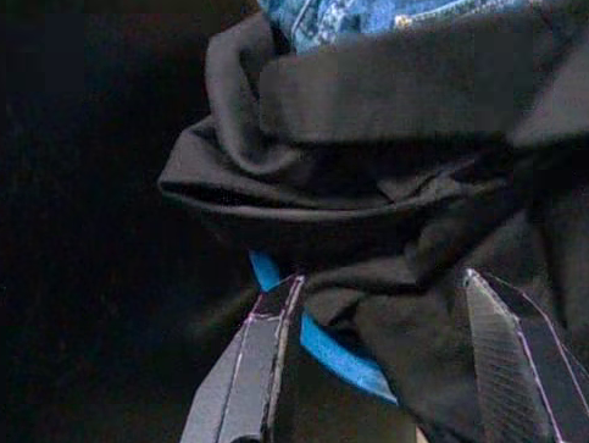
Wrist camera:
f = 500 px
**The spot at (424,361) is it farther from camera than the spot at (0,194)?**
yes

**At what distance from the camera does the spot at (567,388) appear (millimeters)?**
about 72 mm

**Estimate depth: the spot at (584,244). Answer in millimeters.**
about 195 mm

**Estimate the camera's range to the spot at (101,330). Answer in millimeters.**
about 229 mm

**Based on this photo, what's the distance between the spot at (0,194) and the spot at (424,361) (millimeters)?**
about 195 mm

